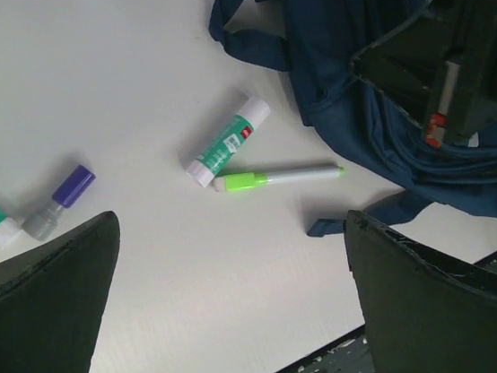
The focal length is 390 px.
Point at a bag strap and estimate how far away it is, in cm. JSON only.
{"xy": [253, 47], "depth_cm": 28.8}
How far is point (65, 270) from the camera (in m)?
0.102
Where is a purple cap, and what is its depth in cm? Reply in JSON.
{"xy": [73, 186], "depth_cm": 26.3}
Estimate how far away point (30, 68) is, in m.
0.267
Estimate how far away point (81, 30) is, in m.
0.277
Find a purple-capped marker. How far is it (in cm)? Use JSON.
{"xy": [39, 226], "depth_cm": 25.5}
